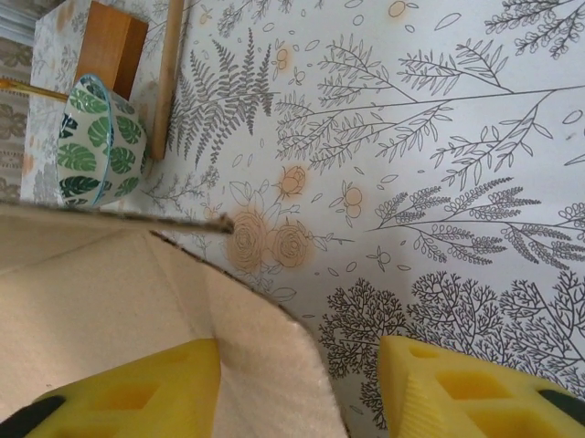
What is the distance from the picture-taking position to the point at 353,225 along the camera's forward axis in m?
0.19

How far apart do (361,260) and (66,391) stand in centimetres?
14.5

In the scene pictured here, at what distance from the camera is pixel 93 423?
0.06 meters

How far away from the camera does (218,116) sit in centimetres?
27.2

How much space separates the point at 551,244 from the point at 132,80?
1.253 feet

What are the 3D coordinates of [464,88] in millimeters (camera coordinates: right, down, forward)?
(75, -58, 157)

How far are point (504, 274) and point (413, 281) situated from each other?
39 millimetres

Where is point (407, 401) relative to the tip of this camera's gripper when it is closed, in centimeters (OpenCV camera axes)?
(2.2, 0.2, -2.0)

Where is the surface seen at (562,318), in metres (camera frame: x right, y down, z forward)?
(0.100, 0.037, 0.132)

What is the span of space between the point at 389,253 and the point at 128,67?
328 mm

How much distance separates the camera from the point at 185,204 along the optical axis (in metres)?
0.30

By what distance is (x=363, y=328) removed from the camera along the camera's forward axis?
7.29 inches

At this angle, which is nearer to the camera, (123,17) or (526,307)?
(526,307)

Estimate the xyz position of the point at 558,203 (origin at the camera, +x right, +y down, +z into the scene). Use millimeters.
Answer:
(100, -6, 134)

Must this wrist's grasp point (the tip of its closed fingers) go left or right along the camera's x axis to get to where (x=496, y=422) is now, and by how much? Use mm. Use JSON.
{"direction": "right", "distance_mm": 32}

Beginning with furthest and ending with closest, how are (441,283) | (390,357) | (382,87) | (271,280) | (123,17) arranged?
(123,17) > (271,280) > (382,87) > (441,283) > (390,357)

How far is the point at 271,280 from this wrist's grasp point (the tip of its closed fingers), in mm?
137

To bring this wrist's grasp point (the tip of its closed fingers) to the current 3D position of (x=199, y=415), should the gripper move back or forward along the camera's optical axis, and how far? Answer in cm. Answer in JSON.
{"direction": "back", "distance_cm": 1.7}

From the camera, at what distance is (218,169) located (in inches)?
10.62

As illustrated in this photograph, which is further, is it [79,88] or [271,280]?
[79,88]

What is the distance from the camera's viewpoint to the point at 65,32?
1.708 feet

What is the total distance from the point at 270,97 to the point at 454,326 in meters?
0.17

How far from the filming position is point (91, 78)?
0.30 metres

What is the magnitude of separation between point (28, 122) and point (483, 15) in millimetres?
739

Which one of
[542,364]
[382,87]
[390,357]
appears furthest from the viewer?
[382,87]

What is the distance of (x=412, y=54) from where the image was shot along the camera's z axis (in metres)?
0.17

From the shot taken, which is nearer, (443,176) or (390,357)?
(390,357)
